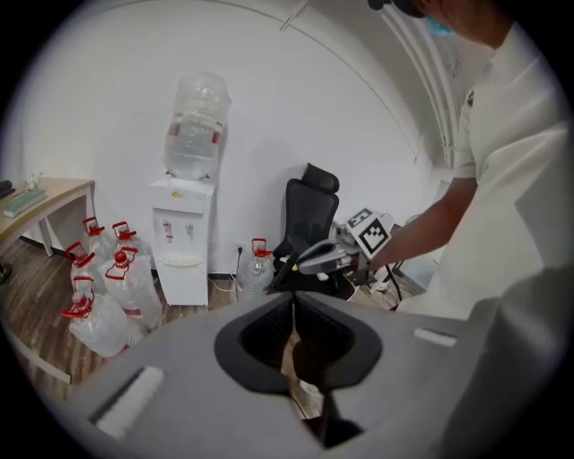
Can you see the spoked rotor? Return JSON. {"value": false}
Give a pixel on the drip tray, and its distance along the optical axis in mm. Return JSON. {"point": [180, 261], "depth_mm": 611}
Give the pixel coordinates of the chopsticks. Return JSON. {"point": null}
